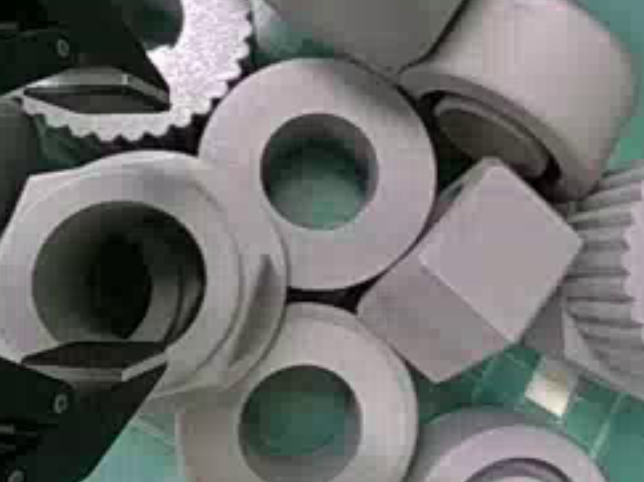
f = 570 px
Does the faceted block located at [510, 244] appear closer to the camera than pixel [324, 213] in this picture? True or false? true
